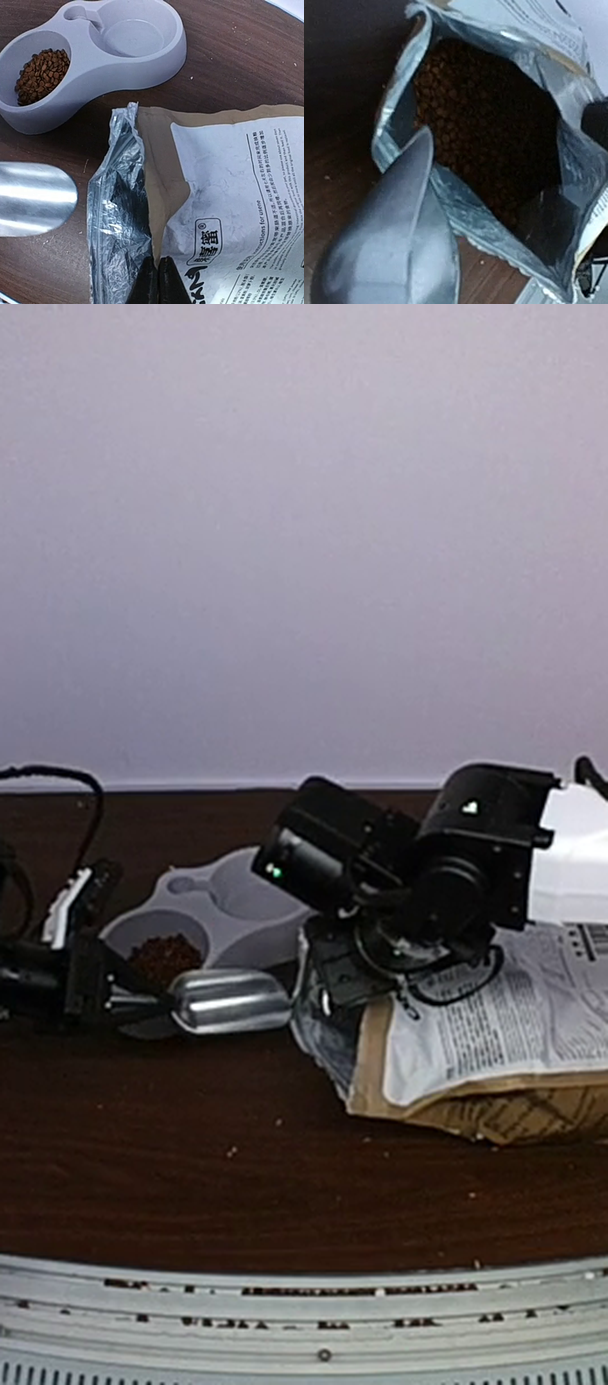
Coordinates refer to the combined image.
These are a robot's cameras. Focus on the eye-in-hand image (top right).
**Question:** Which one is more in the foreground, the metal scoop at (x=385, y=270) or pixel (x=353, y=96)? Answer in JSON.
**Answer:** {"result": "metal scoop at (x=385, y=270)"}

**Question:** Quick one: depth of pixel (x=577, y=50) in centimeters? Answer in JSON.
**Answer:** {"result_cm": 25.3}

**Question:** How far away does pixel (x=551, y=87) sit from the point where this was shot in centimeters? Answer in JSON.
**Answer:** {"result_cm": 20.6}

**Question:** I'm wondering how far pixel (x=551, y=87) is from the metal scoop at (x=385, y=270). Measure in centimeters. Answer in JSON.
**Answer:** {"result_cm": 14.8}

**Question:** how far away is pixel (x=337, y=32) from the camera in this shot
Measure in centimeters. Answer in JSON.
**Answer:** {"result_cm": 31.8}

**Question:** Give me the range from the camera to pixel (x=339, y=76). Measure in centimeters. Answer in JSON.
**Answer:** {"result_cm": 30.8}

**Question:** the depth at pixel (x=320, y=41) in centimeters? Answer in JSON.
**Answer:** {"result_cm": 30.0}

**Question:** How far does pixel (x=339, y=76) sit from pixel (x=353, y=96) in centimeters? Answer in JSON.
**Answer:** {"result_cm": 2.0}

